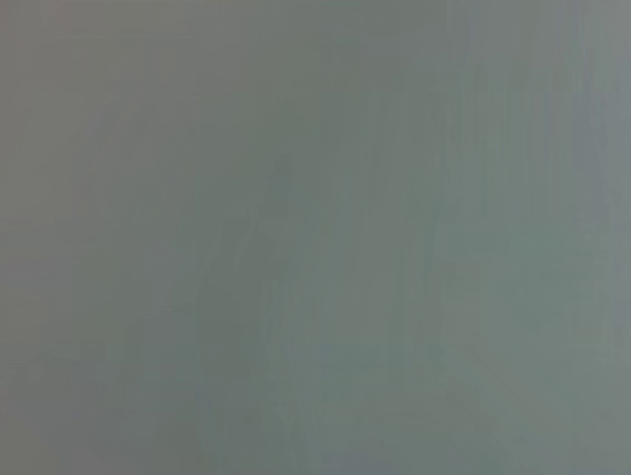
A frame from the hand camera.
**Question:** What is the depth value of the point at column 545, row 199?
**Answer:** 41.2 centimetres.

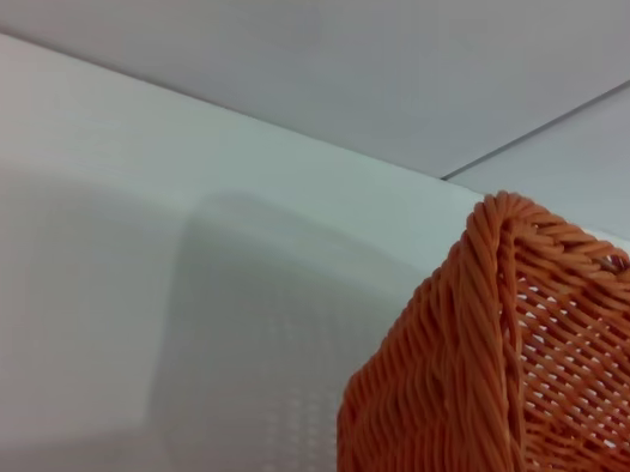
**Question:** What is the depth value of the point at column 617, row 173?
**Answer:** 45.3 centimetres.

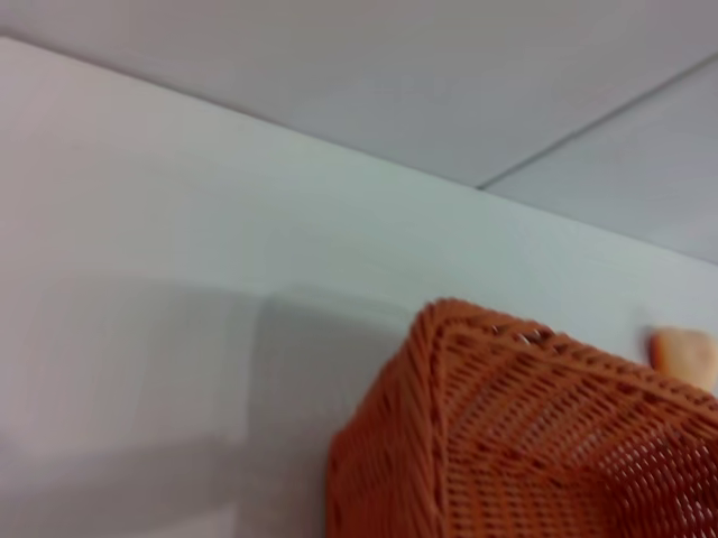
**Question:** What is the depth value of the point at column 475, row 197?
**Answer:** 46.3 centimetres.

